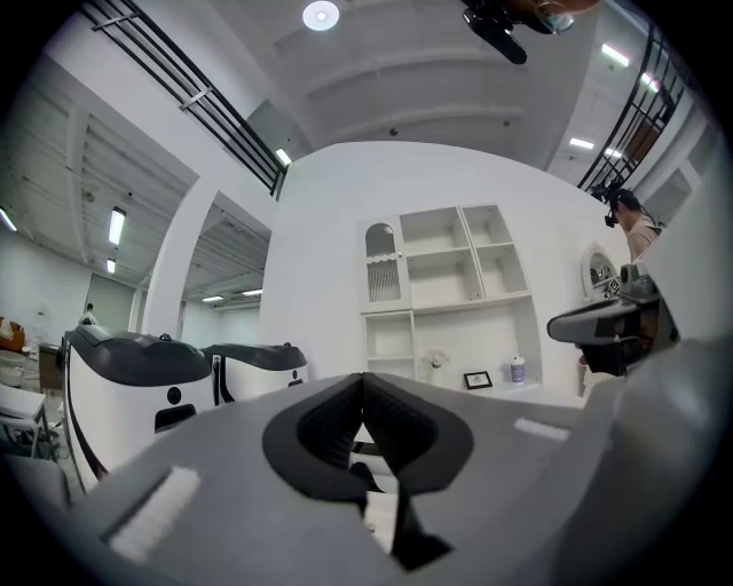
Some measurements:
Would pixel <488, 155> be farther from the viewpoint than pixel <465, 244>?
Yep.
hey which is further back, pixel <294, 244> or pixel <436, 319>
Pixel <294, 244>.
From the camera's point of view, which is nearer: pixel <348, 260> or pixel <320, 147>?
Pixel <348, 260>.
